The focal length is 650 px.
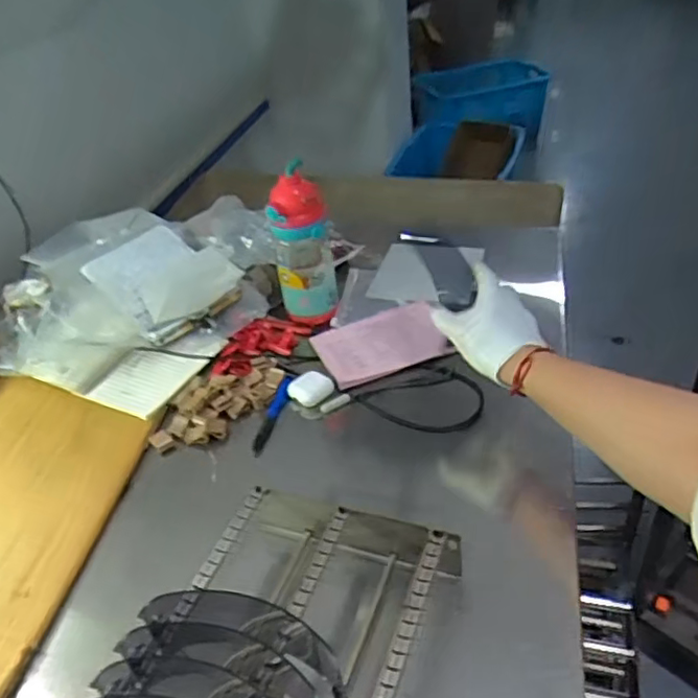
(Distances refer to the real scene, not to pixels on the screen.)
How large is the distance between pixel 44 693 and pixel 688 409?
0.571 meters

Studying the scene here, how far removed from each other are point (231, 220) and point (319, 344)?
0.714 feet

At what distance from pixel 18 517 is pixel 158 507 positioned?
0.469ft

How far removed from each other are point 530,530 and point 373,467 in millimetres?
591

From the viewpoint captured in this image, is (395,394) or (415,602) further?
(395,394)

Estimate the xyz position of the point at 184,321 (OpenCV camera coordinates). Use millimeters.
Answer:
(-220, -37, 868)

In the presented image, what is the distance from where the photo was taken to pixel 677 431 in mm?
485

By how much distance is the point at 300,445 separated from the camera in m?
1.143

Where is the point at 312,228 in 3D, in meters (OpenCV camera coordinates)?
(-0.045, -0.151, 0.810)

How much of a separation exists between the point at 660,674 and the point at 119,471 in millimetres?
1114

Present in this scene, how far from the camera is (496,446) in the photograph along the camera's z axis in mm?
757

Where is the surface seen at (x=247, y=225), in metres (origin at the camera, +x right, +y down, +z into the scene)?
(-0.147, -0.178, 0.934)

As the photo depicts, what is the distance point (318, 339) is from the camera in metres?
0.883

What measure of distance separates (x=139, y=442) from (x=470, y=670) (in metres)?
0.429

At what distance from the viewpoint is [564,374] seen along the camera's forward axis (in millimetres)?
588

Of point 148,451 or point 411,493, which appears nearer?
point 148,451

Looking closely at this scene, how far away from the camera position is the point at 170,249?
3.148ft

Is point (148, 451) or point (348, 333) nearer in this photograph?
point (148, 451)

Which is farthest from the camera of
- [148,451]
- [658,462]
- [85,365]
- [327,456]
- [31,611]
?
[327,456]

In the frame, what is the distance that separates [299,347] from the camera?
872 millimetres

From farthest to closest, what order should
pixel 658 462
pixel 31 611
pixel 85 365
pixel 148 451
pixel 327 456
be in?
1. pixel 327 456
2. pixel 85 365
3. pixel 148 451
4. pixel 31 611
5. pixel 658 462

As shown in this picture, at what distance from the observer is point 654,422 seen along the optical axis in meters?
0.507

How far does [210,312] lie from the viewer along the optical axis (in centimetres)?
88.1
